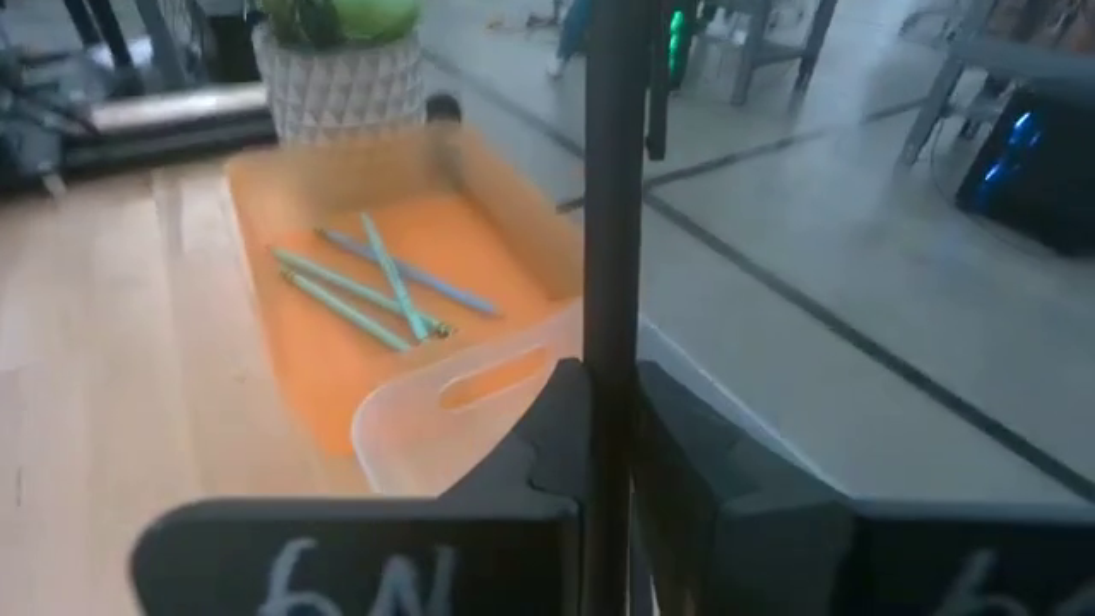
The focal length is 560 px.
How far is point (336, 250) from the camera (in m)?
0.44
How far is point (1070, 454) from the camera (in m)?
1.39
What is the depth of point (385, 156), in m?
0.48
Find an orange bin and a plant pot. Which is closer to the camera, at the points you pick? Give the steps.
Orange bin: pixel (466, 219), depth: about 49.3 cm
Plant pot: pixel (344, 93), depth: about 44.6 cm
Compare the depths: 44.6 < 49.3
Answer: plant pot
